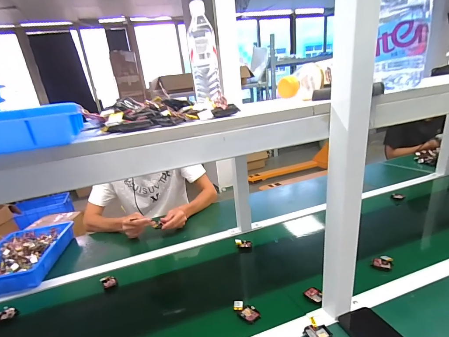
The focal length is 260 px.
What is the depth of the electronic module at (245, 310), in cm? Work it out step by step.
Edges: (233, 301), (257, 320)
Physical span ≈ 6.8 cm
Apparent span = √((257 − 233)² + (320 − 301)²) = 31 px
Depth = focal length × physical span / apparent span = 260 × 6.8 / 31 = 57.0 cm
